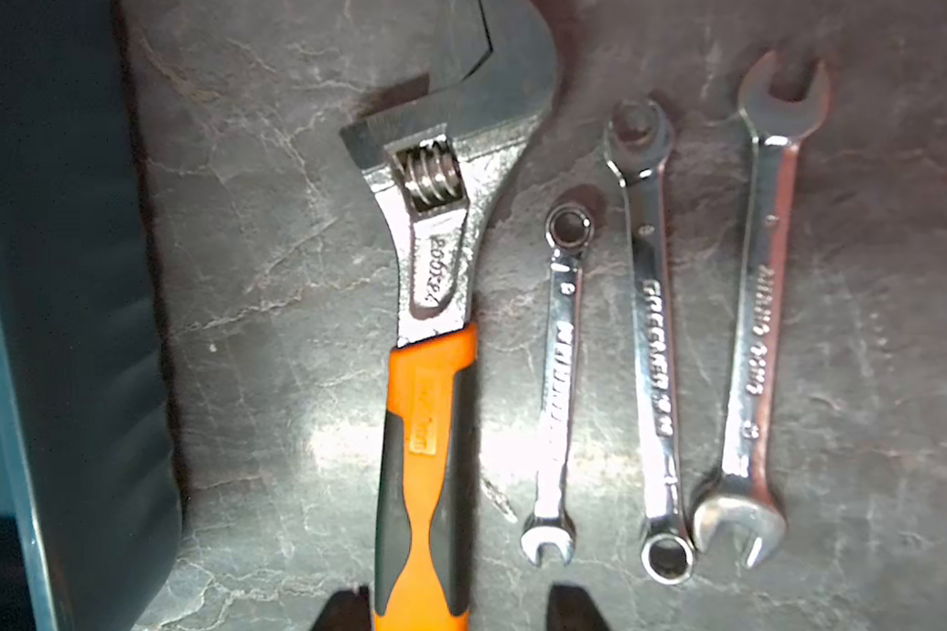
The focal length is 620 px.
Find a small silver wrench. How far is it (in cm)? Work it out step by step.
Pixel: (737, 502)
Endpoints: (738, 526), (782, 100)
Apparent size = √((782 − 738)² + (526 − 100)²) = 428 px
Real size ≈ 10.2 cm
Depth = focal length × real size / apparent size = 620 × 10.2 / 428 = 14.8 cm
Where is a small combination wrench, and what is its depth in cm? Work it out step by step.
Pixel: (548, 529)
Endpoints: (548, 546), (567, 200)
Apparent size = √((567 − 548)² + (546 − 200)²) = 347 px
Real size ≈ 9.3 cm
Depth = focal length × real size / apparent size = 620 × 9.3 / 347 = 16.6 cm
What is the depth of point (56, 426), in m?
0.131
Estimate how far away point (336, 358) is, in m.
0.182
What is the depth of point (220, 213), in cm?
18.0
